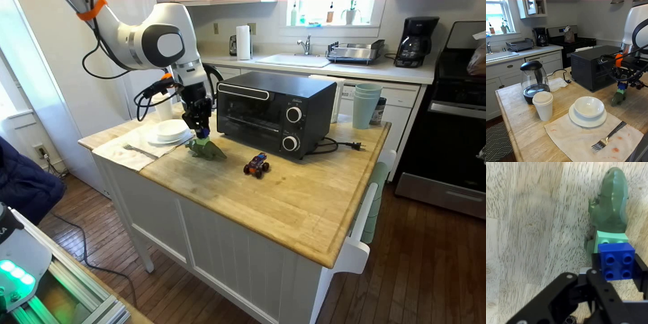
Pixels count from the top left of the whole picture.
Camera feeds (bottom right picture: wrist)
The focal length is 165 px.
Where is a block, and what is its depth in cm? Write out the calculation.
Location: (616, 263)
Edges: (615, 243), (618, 280)
Span in pixels = sqrt((618 - 615)^2 + (280 - 243)^2) = 37 px
Real span: about 3.5 cm
Depth = focal length * real span / span in pixels = 165 * 3.5 / 37 = 15.6 cm
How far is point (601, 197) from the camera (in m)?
0.18
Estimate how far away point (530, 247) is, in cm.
24.3
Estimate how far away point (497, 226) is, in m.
0.23
